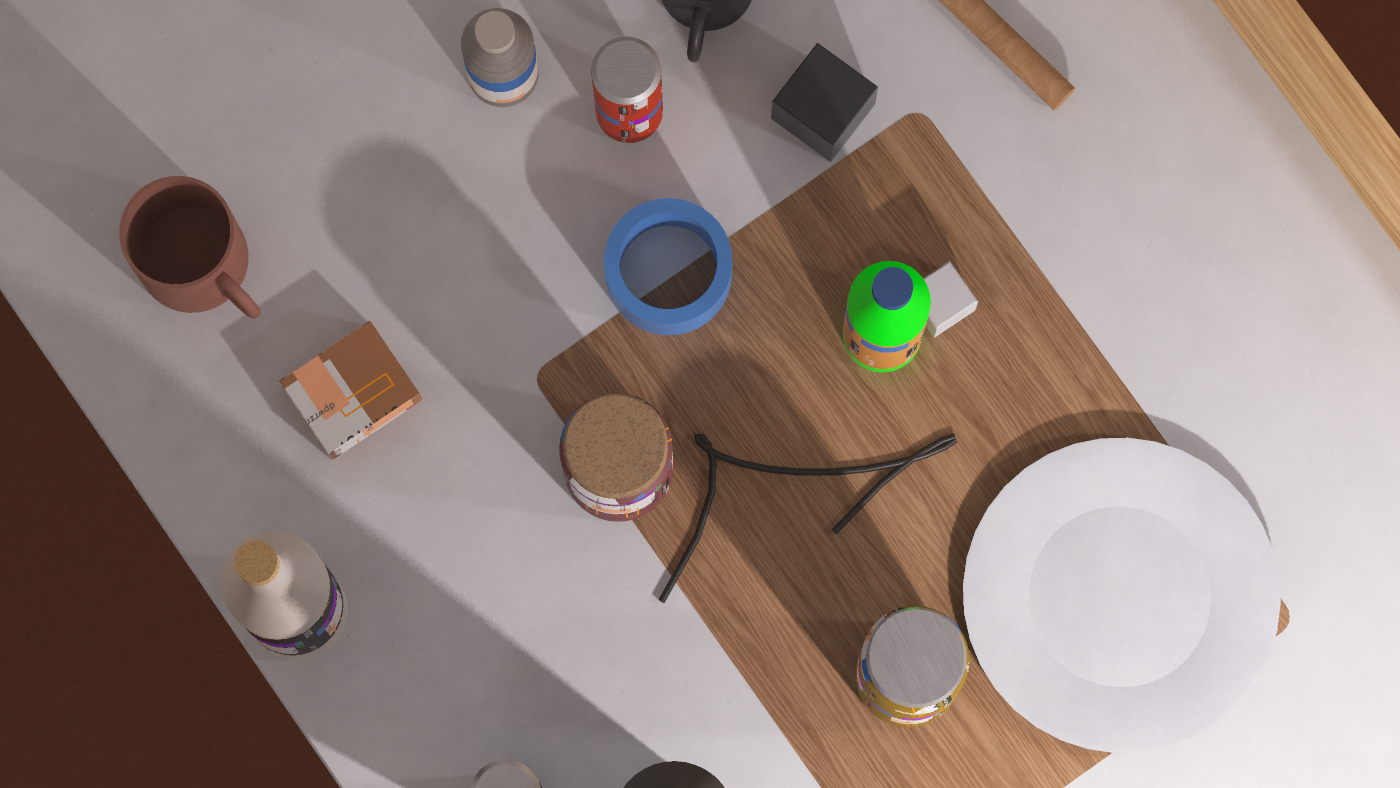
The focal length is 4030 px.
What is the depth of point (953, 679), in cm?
295.1
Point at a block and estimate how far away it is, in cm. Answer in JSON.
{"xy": [824, 102], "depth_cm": 311.2}
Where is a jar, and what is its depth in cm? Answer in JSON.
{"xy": [617, 456], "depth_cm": 300.5}
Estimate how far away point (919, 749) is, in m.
3.08
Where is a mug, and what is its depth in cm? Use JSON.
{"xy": [186, 246], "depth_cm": 314.9}
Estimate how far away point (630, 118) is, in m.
3.08
